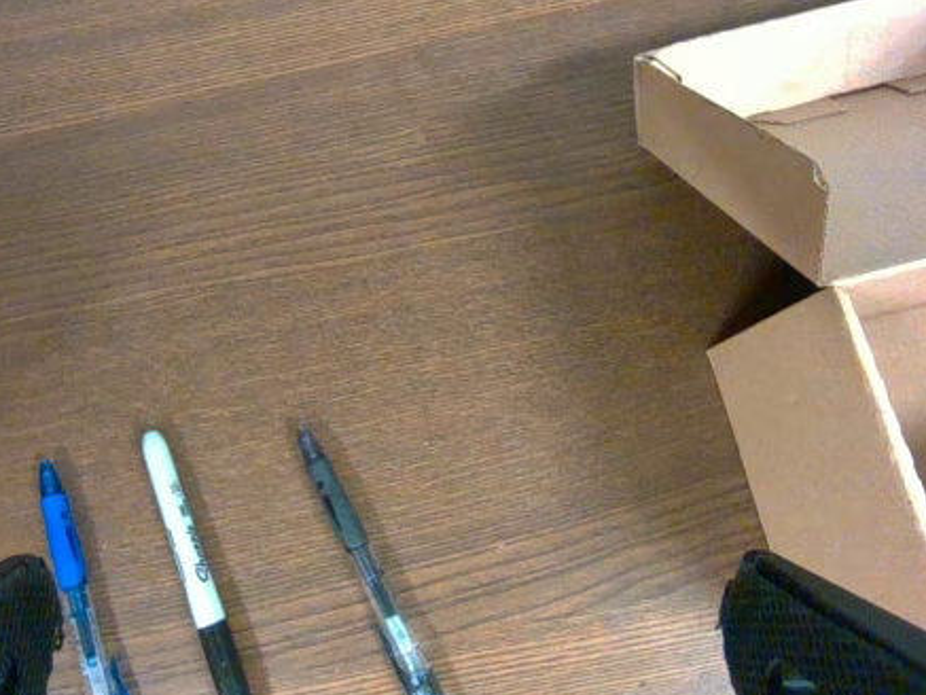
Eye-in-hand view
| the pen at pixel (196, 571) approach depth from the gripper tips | 0.146 m |
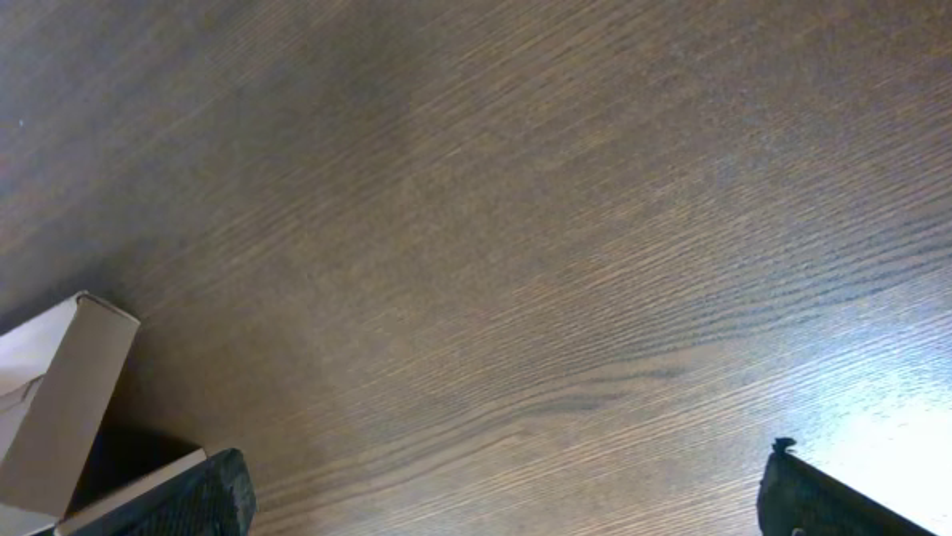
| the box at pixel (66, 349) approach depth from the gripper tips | 0.192 m |
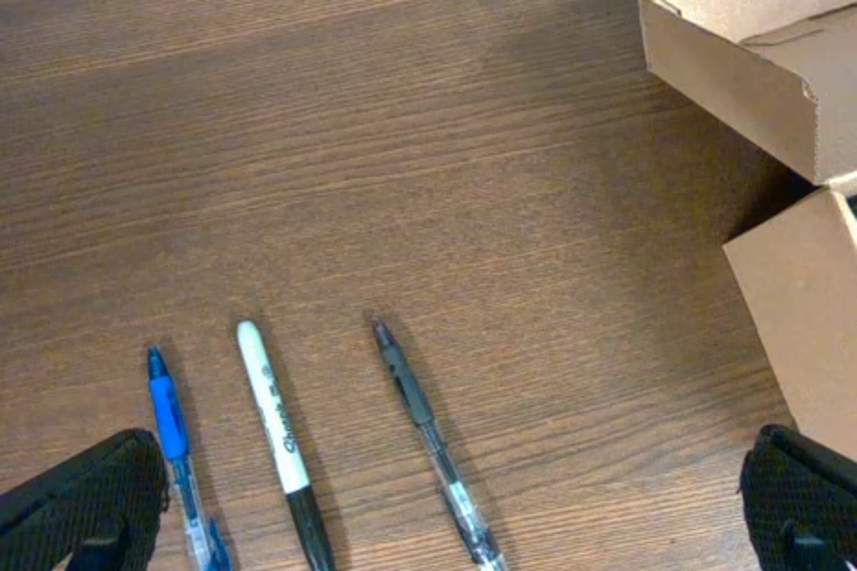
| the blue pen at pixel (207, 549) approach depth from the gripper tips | 0.120 m |
